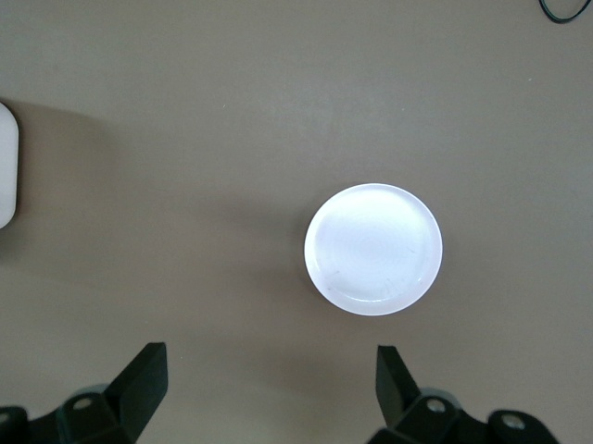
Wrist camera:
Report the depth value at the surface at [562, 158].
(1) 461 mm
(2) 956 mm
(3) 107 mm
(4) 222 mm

1

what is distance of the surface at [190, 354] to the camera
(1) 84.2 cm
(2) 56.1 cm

2

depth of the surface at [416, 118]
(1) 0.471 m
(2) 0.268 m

1

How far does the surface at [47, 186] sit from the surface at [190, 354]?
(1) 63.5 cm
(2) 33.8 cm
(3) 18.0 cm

2

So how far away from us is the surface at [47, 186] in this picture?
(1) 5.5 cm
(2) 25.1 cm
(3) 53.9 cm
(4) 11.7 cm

3

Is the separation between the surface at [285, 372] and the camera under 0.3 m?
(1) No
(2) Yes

1

